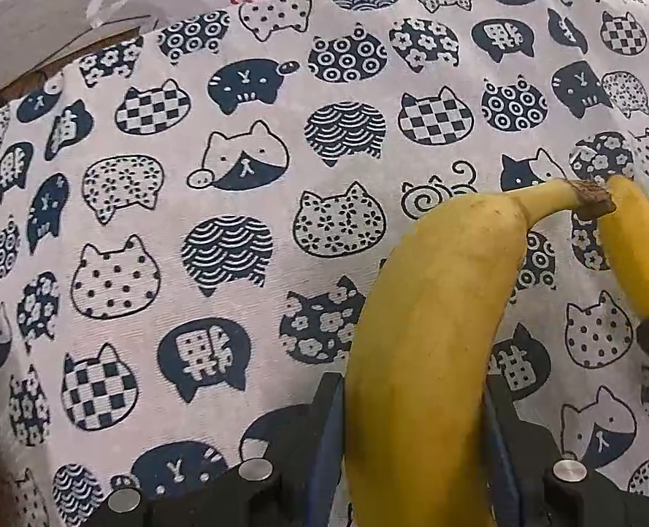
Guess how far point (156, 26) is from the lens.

573 millimeters

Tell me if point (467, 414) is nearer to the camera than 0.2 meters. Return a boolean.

true

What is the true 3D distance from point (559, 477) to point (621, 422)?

142 millimeters

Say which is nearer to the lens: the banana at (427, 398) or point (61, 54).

the banana at (427, 398)

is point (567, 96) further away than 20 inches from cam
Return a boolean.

false

